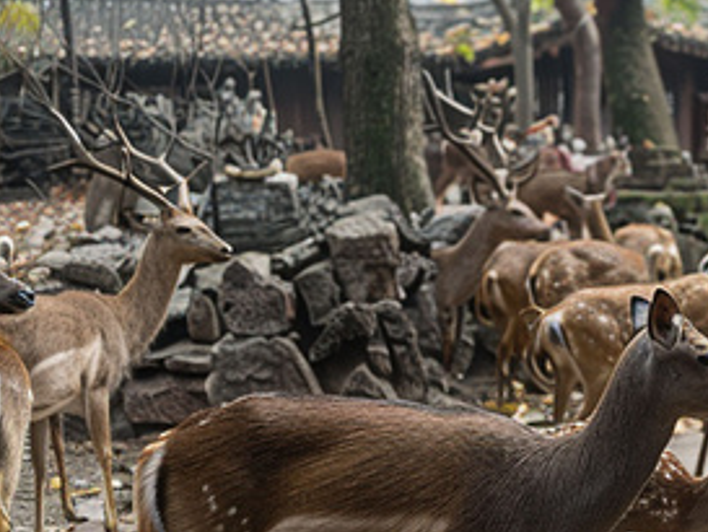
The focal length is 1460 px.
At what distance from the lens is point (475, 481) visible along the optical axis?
3501 millimetres

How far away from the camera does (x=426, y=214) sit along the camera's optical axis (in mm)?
11591

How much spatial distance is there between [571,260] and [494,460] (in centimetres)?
539

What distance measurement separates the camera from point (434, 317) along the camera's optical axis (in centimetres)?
952

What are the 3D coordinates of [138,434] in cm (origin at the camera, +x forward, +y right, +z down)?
(863, -120, 95)

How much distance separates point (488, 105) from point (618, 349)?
832cm

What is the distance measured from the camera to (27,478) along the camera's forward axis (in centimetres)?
786

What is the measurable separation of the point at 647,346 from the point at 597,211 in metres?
8.09

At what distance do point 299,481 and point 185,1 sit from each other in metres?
26.1

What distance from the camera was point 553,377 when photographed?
7.97 meters

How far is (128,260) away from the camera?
966cm

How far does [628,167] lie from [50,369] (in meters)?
12.2

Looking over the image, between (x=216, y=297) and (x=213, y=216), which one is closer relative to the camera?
(x=216, y=297)

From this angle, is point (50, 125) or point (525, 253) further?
point (50, 125)

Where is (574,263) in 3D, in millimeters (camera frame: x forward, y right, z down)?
(8798, 1332, -13)

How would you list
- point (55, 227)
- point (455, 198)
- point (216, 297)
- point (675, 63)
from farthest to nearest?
point (675, 63), point (455, 198), point (55, 227), point (216, 297)

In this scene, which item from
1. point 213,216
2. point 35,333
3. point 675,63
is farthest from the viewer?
point 675,63

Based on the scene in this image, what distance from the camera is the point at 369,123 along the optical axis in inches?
452

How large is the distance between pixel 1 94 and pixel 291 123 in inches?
243

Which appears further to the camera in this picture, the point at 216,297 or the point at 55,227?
the point at 55,227

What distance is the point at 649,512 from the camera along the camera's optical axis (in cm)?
455

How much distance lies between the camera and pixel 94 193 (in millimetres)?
14556

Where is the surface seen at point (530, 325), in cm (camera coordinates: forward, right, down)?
(847, 102, 35)
